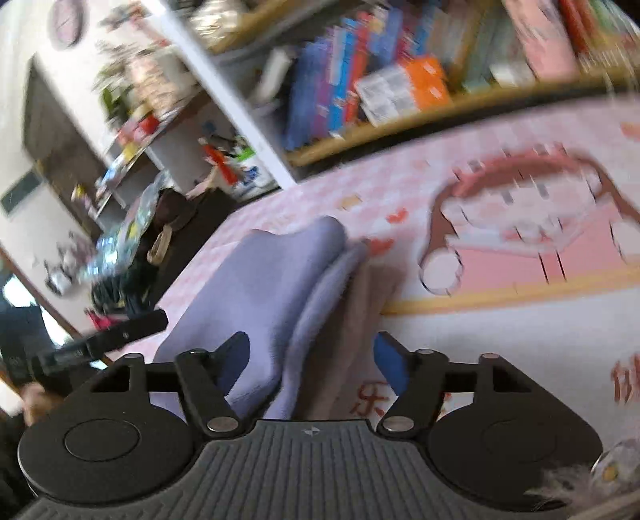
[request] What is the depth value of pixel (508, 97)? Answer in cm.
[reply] It's 31.7 centimetres away.
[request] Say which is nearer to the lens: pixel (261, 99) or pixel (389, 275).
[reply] It looks like pixel (389, 275) is nearer.
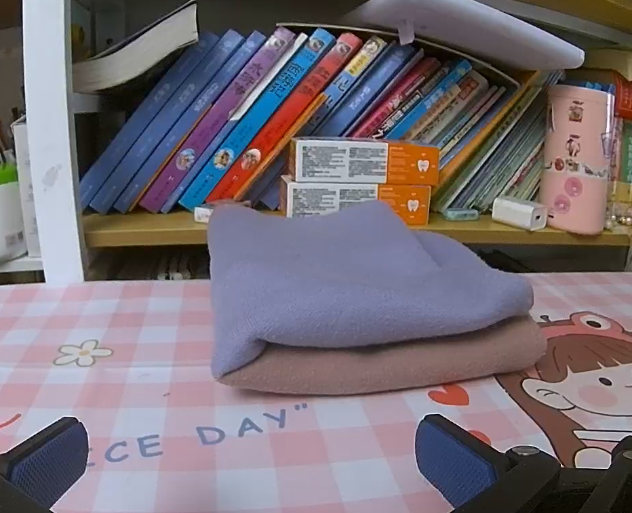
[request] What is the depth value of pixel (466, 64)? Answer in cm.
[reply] It's 51.3 centimetres away.
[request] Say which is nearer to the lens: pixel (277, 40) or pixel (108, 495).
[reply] It looks like pixel (108, 495) is nearer.
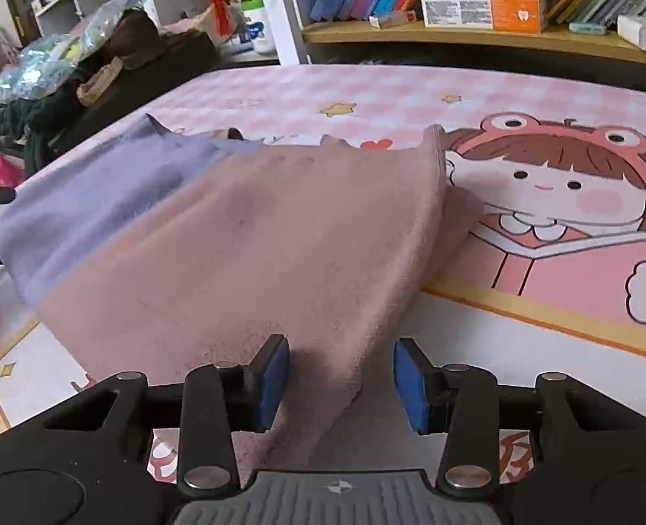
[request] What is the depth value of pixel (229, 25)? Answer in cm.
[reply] It's 66.6 centimetres away.
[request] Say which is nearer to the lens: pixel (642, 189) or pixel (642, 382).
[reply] It looks like pixel (642, 382) is nearer.
